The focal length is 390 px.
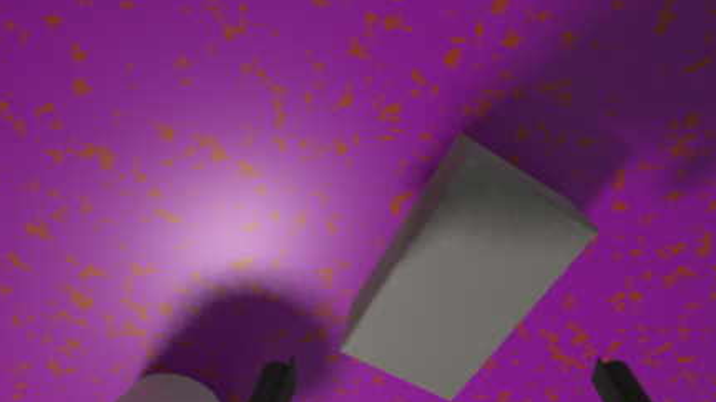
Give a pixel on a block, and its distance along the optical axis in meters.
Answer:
[462,269], 0.141 meters

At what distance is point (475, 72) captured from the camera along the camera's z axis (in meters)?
0.152

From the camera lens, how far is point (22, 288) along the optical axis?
0.727 feet

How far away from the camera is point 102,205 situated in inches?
7.77

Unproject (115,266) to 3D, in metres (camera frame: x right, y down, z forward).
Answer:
(-0.115, 0.033, 0.209)

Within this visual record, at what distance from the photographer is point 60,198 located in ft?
0.654

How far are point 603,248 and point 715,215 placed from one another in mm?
49

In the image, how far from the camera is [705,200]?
15.2 cm

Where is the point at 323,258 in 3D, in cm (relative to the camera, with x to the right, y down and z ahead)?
(-1.4, 2.8, 19.1)

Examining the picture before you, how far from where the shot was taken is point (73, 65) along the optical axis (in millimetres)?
176

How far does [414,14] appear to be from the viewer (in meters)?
0.149

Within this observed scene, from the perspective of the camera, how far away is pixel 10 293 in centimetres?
22.4
